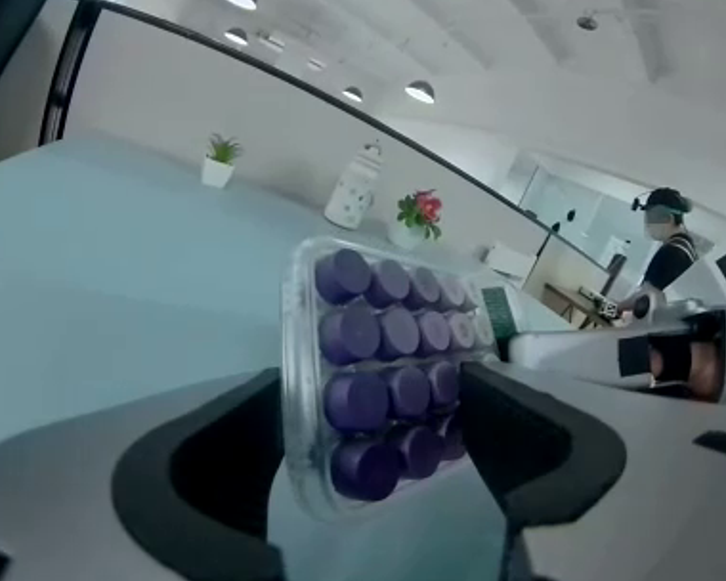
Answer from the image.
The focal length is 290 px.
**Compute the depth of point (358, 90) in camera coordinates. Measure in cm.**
556.6

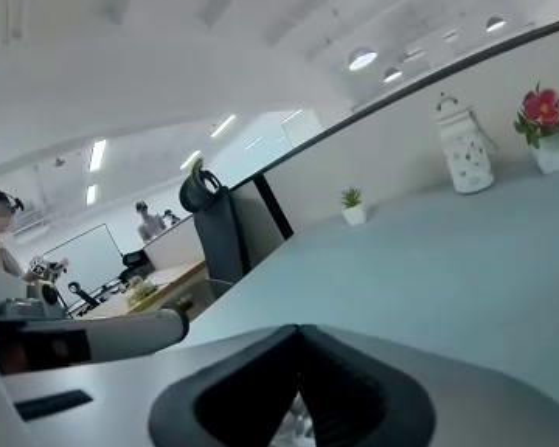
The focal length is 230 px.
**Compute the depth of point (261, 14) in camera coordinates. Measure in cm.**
289.7

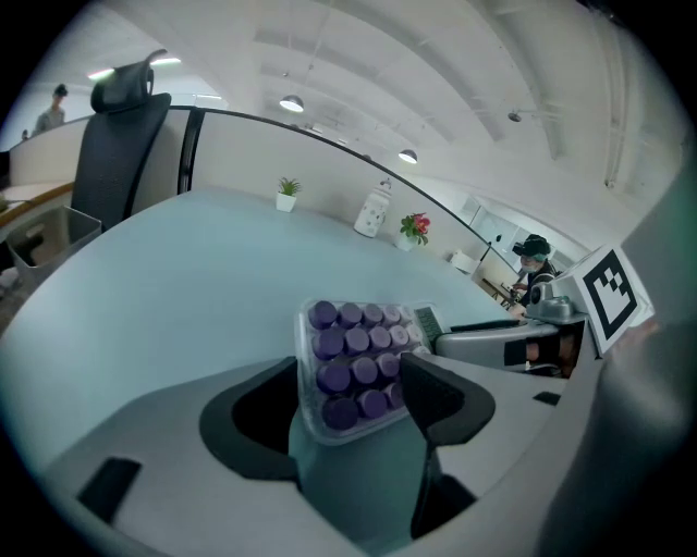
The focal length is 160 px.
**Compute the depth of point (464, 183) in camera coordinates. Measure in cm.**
345.8

